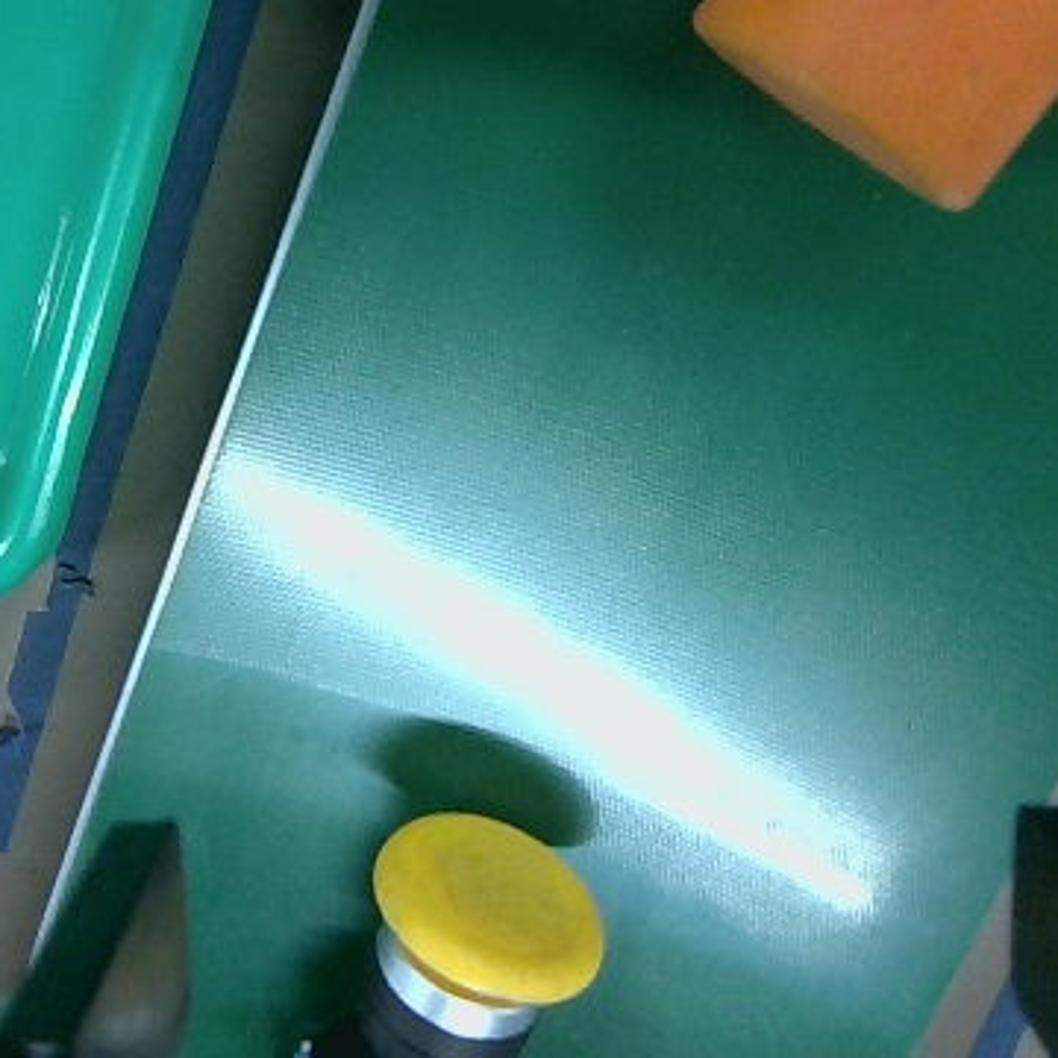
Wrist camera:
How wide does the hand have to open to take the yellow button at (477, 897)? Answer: About 1.5 inches.
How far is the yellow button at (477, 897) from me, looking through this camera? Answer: The depth is 8.6 inches.
